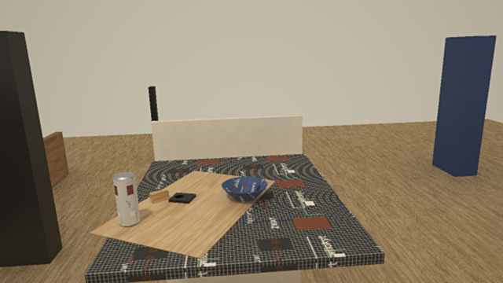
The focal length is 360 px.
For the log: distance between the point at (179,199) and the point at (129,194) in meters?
0.190 metres
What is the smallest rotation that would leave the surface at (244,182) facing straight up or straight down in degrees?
50 deg
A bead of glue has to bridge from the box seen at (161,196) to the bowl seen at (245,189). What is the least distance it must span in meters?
0.160 metres
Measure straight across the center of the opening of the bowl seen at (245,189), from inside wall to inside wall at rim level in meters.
0.135 metres
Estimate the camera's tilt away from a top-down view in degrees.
75 deg
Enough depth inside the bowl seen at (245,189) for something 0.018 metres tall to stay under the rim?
Yes
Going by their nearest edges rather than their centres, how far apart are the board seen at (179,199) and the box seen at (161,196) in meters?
0.008 metres
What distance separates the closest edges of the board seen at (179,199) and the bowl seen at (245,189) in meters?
0.088 metres
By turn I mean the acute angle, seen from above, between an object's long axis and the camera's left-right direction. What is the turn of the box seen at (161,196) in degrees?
36 deg
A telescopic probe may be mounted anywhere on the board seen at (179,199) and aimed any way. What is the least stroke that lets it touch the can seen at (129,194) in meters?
0.120 metres
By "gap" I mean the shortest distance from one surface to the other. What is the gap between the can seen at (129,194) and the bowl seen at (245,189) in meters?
0.239 metres
